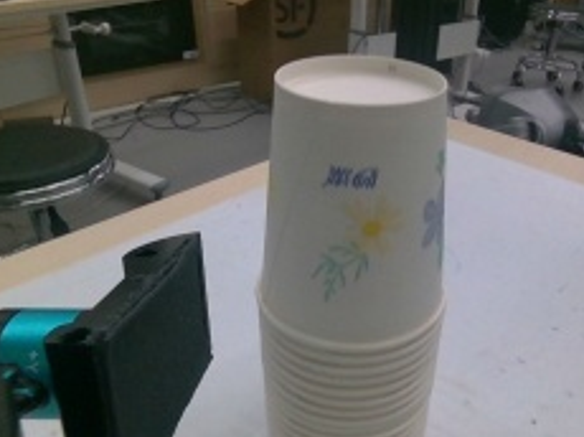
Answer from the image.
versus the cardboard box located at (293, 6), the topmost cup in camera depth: closer
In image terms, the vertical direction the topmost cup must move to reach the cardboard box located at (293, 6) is up.
